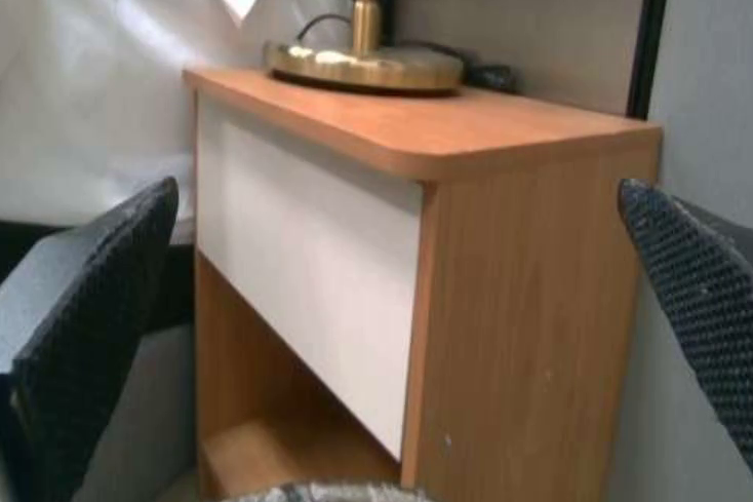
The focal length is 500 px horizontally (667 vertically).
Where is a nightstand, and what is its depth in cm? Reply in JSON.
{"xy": [436, 228], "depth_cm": 28.2}
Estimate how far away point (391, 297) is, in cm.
31.8
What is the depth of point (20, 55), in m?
0.472
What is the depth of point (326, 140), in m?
0.326
